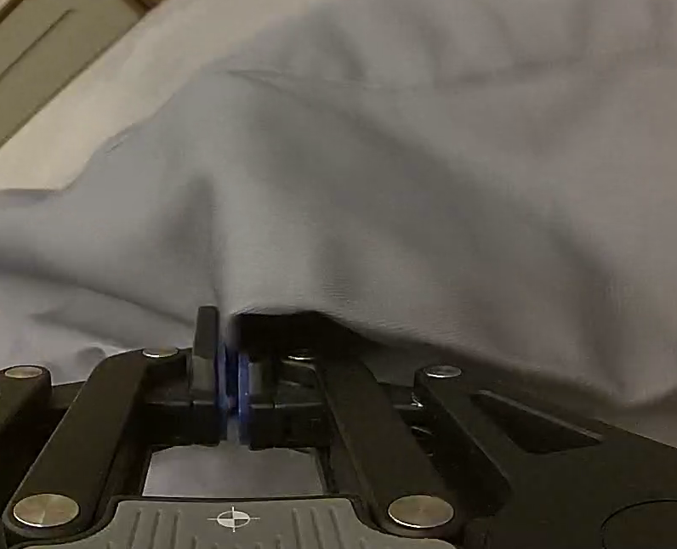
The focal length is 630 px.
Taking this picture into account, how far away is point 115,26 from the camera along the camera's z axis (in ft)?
4.32

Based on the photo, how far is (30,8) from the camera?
122.9cm

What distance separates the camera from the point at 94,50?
1349 millimetres

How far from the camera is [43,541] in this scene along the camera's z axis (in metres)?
0.05

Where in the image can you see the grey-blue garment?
(526, 56)
